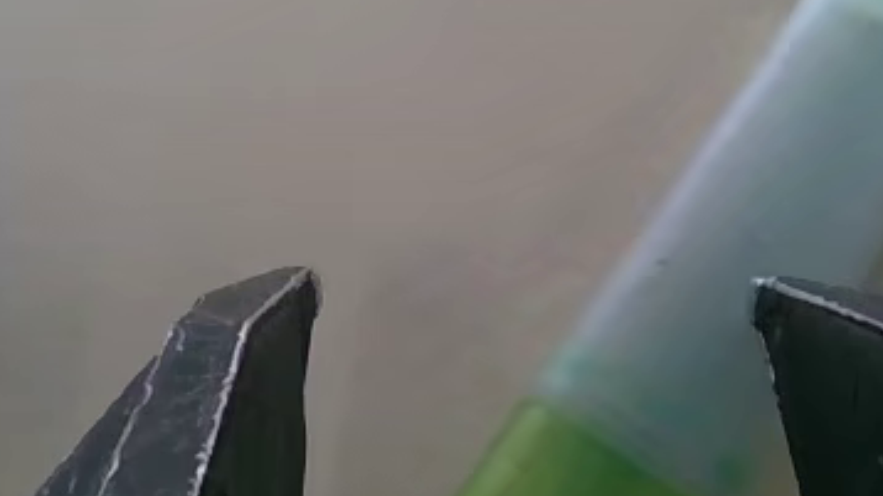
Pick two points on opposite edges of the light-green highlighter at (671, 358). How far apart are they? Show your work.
True size ~ 2.3 cm
Endpoints: (590, 303), (765, 423)
Size in pixels = sqrt((765 - 590)**2 + (423 - 303)**2) = 212 px
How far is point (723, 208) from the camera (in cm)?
11.1
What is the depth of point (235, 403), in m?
0.072
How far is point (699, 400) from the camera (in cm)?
10.3
